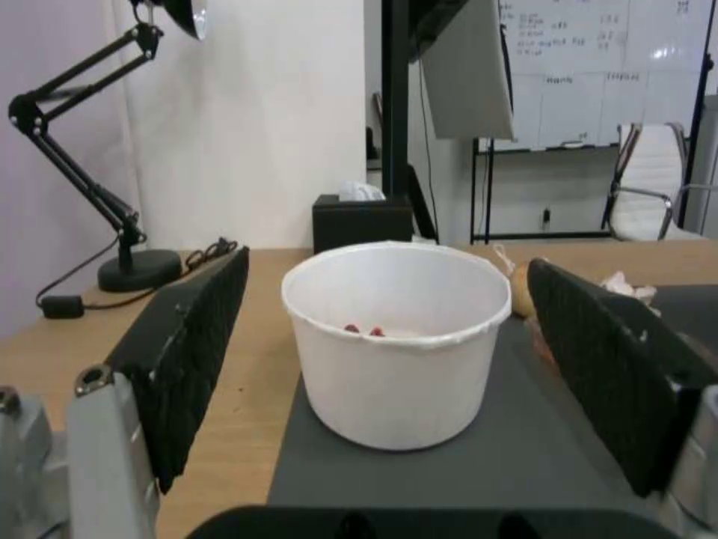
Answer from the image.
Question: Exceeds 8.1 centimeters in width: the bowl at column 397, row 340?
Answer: Yep

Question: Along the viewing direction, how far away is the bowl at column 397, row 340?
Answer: 26.4 centimeters from the camera.

